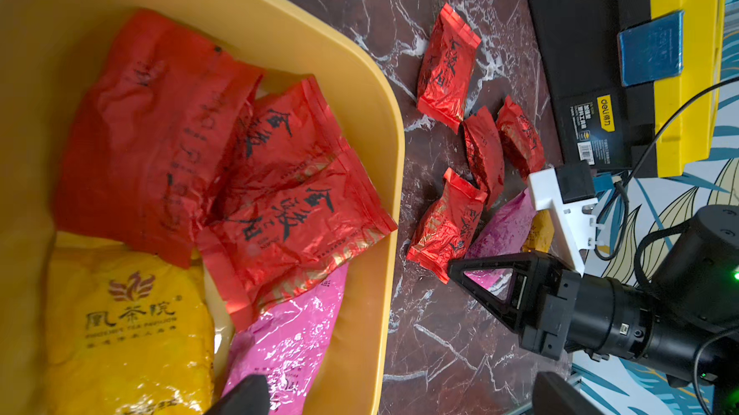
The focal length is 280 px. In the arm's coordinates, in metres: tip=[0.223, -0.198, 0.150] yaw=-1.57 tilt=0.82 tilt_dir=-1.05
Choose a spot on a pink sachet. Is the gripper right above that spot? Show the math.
Pink sachet: pixel (280, 349)
Where the gripper would land: (286, 303)
Offset right in the image ≈ -0.003 m
Offset up in the image ≈ -0.027 m
Image right, in the arm's axes = (cos(yaw), sin(yaw)) = (cos(-1.57), sin(-1.57)) = (0.001, -1.000)
Image up, in the arm's axes = (-sin(yaw), cos(yaw)) = (1.000, 0.001)
Move = offset right × image right + offset up × image up = -0.003 × (0.001, -1.000) + (-0.027) × (1.000, 0.001) = (-0.027, 0.003) m
Target = tip + move = (0.223, -0.198) + (-0.027, 0.003) = (0.196, -0.195) m
Length of the move = √((-0.027)² + 0.003²) = 0.027 m
Lined up (within 0.02 m)? 0.027 ≥ 0.02, so no
